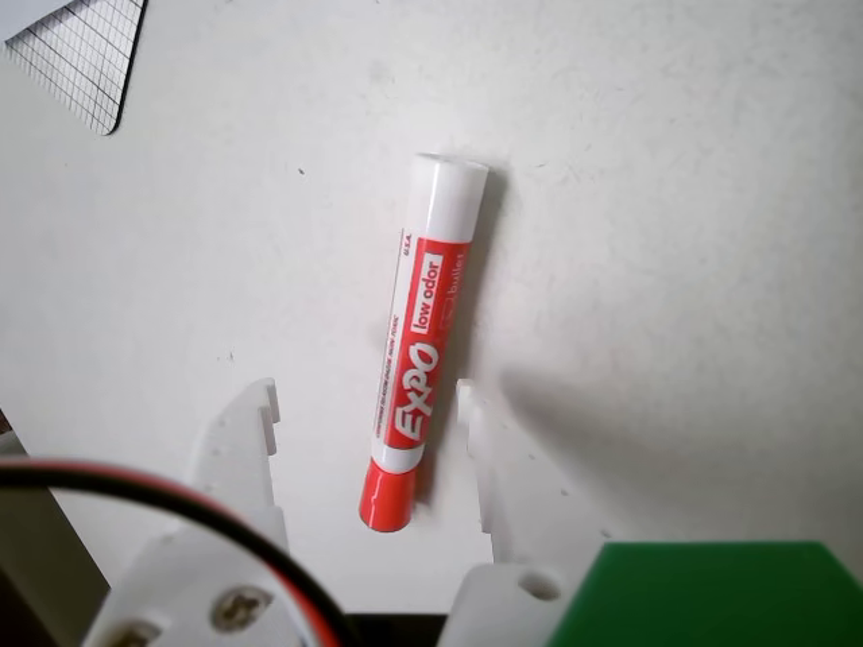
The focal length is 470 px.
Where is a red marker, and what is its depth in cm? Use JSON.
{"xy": [448, 188], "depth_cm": 11.2}
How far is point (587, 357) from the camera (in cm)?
12.9
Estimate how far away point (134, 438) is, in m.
0.231
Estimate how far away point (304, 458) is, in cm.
18.9
